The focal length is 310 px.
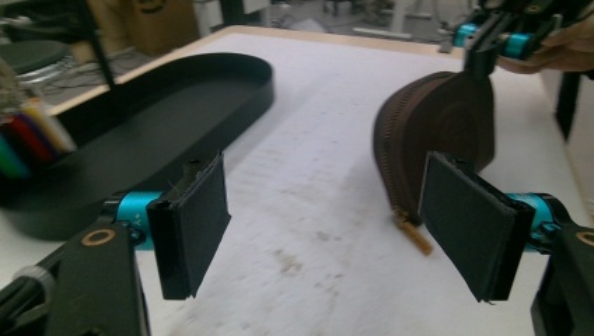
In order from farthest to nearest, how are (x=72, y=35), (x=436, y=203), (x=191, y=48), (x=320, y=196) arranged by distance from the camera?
(x=72, y=35)
(x=191, y=48)
(x=320, y=196)
(x=436, y=203)

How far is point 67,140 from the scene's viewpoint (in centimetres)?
26.3

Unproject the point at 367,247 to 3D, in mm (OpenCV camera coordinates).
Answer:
(46, 51, 197)

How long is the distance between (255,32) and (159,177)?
48.6 centimetres

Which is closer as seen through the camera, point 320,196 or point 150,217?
point 150,217

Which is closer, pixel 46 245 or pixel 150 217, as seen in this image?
pixel 150 217

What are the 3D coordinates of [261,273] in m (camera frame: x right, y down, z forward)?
(-0.022, 0.064, 0.185)

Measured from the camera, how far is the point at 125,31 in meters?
2.385

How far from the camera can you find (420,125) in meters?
0.189

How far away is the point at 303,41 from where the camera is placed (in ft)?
1.729

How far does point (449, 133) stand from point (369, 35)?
2.605 m

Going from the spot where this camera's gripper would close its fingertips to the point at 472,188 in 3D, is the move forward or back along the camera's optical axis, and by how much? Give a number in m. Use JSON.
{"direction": "back", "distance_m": 0.034}

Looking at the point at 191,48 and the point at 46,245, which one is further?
the point at 191,48

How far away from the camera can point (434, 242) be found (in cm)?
19.9

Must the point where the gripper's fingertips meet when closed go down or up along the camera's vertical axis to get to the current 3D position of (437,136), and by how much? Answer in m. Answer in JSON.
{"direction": "up", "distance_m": 0.028}

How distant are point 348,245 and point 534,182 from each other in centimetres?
16.6

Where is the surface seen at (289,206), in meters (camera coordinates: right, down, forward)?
(-0.006, 0.029, 0.227)

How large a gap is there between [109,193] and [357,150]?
212mm

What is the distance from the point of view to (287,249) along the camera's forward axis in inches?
7.78

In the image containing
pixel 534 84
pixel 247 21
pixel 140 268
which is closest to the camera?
pixel 140 268

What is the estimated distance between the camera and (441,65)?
42.9cm

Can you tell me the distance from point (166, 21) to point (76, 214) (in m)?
2.520

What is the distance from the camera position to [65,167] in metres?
0.269

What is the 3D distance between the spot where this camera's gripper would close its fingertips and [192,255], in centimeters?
5.3

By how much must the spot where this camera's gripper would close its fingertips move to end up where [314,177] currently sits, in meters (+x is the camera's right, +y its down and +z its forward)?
(0.005, 0.000, 0.138)

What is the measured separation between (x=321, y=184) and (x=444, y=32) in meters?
2.793

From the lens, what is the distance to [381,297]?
0.171 meters
